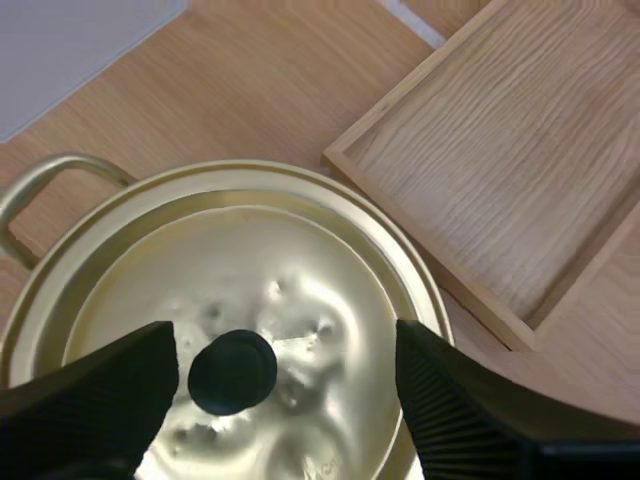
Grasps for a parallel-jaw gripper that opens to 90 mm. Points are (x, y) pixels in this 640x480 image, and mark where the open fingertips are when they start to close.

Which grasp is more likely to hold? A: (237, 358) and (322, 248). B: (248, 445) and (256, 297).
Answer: B

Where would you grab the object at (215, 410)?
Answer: [[202, 315], [289, 418]]

